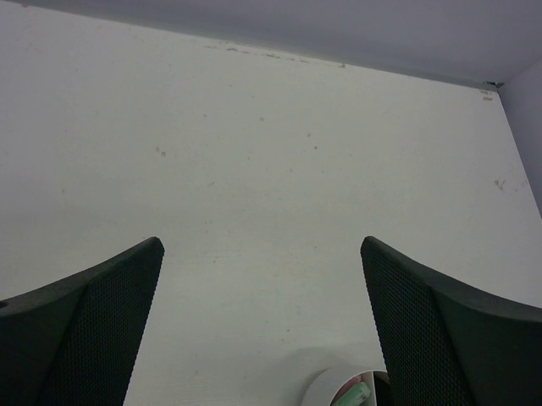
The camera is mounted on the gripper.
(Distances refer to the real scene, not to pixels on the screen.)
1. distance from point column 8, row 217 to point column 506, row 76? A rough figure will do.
Estimated: 1.08 metres.
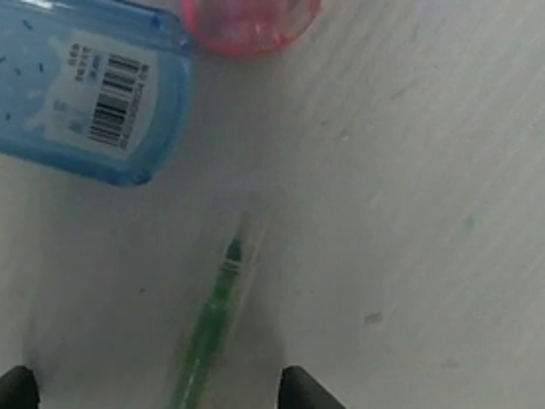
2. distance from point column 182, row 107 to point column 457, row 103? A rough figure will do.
Estimated: 0.05 metres.
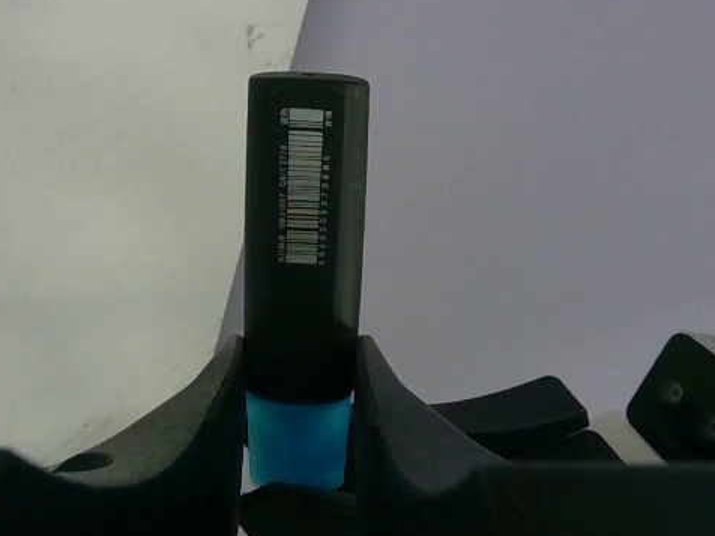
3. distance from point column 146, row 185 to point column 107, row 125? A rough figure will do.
Estimated: 0.07 metres.
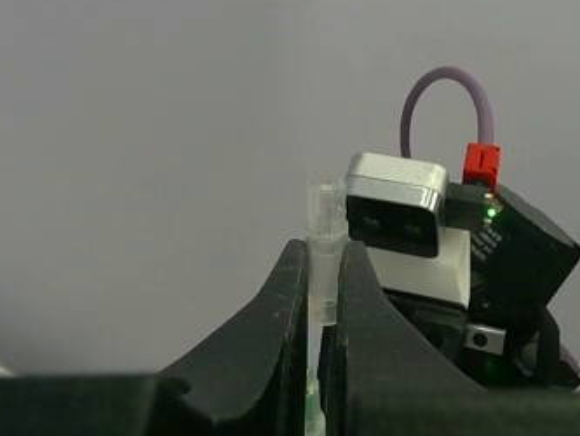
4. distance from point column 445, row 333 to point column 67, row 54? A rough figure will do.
Estimated: 0.60 metres.
